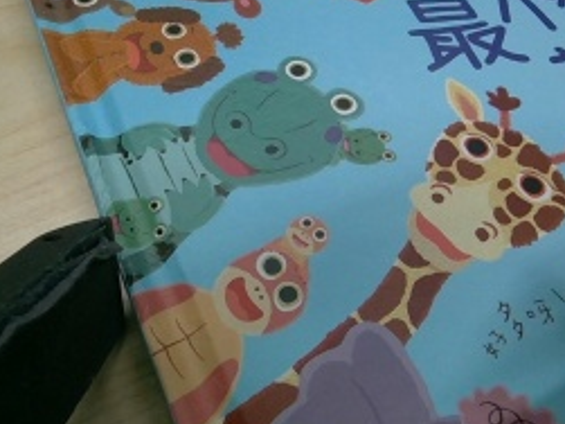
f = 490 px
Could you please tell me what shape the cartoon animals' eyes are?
They are round.
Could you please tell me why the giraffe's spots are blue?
They're actually brown, not blue.
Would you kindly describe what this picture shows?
A black gripper finger is at the edge of a blue illustrated children's book with cartoon animals and Chinese writing, lying on a light wooden surface.
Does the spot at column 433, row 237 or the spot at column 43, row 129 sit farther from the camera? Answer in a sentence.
Between the spot at column 433, row 237 and the spot at column 43, row 129, the object deeper in the scene is the spot at column 43, row 129.
